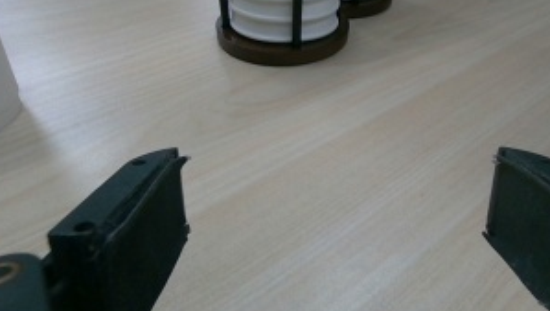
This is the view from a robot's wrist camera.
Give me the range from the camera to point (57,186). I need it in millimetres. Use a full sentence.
Point (57,186) appears at a camera distance of 207 mm.

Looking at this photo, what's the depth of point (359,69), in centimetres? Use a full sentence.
In camera coordinates, point (359,69) has a depth of 28.5 cm.

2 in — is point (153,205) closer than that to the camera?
No.

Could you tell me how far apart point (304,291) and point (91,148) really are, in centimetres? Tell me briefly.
Straight-line distance, point (304,291) to point (91,148): 14.5 cm.

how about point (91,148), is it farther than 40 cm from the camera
No.

